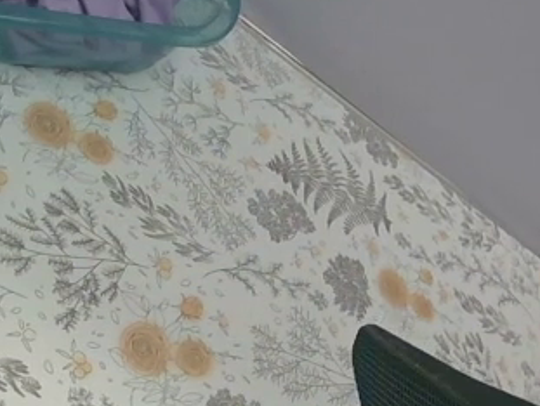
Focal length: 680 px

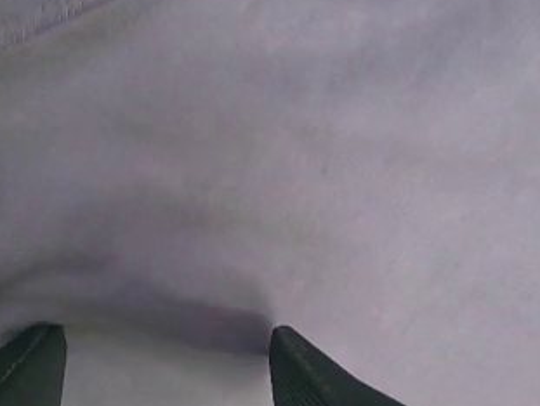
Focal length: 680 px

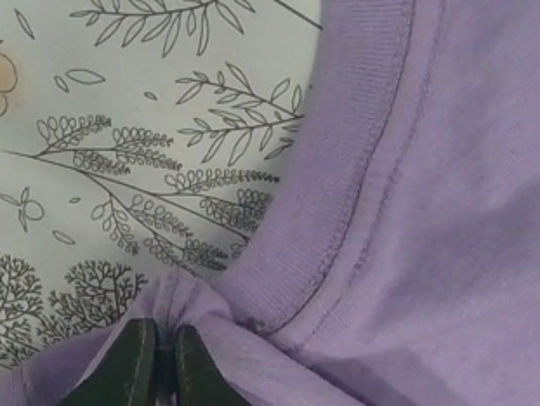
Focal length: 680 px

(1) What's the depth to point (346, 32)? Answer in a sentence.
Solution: From where the picture was taken, point (346, 32) is about 6.1 in away.
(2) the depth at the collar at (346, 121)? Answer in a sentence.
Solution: The estimated depth of the collar at (346, 121) from the camera is 6.3 in.
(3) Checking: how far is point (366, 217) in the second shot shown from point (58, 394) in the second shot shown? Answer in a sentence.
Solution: Point (366, 217) in the second shot shown and point (58, 394) in the second shot shown are 3.0 in apart.
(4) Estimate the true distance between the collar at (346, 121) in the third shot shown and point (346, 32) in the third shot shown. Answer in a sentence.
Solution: The actual distance between the collar at (346, 121) in the third shot shown and point (346, 32) in the third shot shown is close to 0.8 in.
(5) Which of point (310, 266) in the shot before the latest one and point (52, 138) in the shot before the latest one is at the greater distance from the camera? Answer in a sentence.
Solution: Of the pair point (310, 266) in the shot before the latest one and point (52, 138) in the shot before the latest one, the one farther out is point (310, 266) in the shot before the latest one.
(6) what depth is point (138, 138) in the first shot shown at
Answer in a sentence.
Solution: Measured from the camera, point (138, 138) in the first shot shown is 21.6 in away.
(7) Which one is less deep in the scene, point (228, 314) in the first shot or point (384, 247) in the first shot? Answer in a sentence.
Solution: The nearer to the camera, of point (228, 314) in the first shot and point (384, 247) in the first shot, is point (228, 314) in the first shot.
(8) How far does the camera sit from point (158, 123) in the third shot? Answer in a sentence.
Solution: Point (158, 123) in the third shot has a depth from the camera of 6.5 in.
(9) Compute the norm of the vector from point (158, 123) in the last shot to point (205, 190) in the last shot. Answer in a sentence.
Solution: The 3D distance between point (158, 123) in the last shot and point (205, 190) in the last shot comes to 0.8 in.
